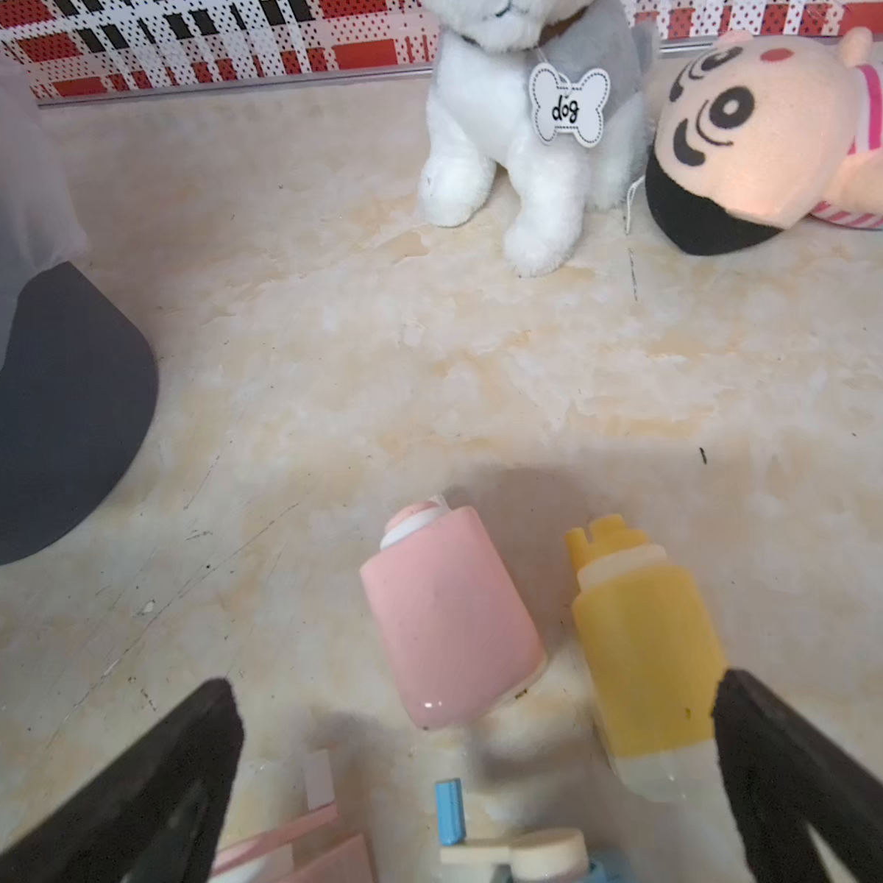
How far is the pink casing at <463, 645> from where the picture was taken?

It's about 18.2 cm away.

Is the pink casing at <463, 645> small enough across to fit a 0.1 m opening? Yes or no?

yes

